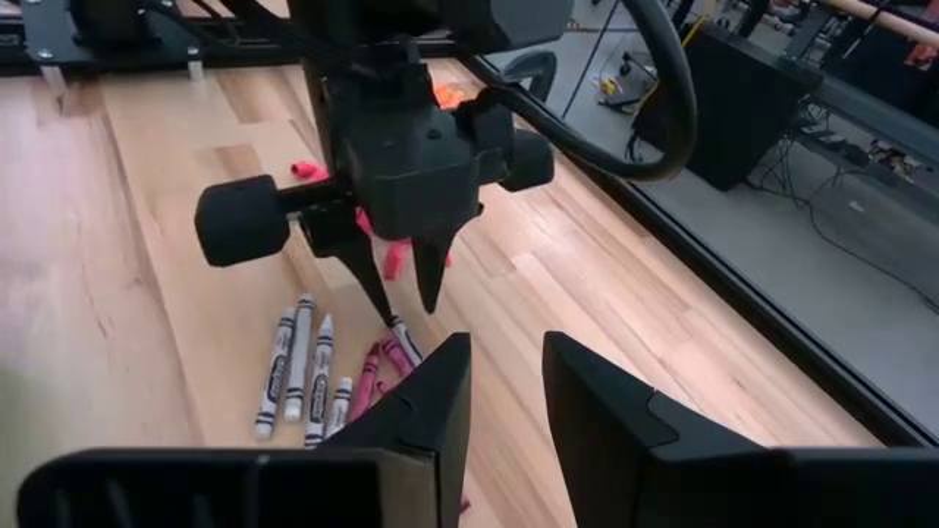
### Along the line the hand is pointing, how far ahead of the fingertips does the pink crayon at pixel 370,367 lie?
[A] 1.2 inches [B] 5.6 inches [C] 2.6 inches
[B] 5.6 inches

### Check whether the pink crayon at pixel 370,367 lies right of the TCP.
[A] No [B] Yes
[A] No

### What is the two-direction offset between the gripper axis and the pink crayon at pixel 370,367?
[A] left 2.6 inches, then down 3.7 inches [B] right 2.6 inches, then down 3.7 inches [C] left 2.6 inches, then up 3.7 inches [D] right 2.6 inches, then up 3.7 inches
[A] left 2.6 inches, then down 3.7 inches

